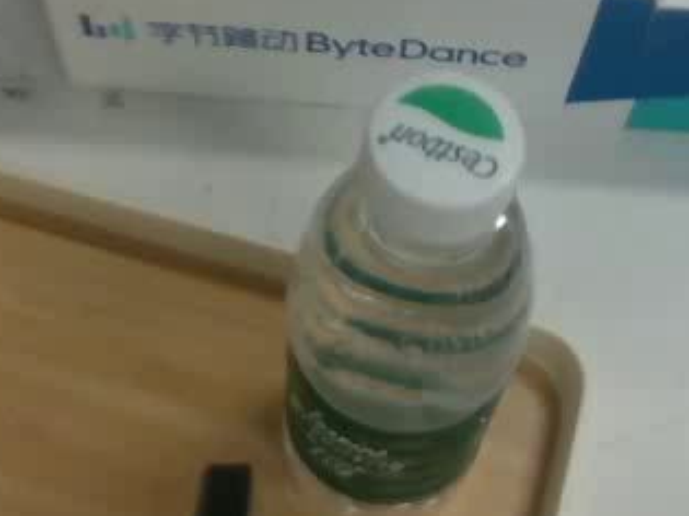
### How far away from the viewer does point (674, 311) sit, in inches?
17.7 inches

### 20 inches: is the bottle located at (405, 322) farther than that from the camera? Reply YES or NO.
NO

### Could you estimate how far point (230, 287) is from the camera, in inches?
17.6 inches

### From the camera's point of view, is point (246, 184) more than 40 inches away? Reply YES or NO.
NO

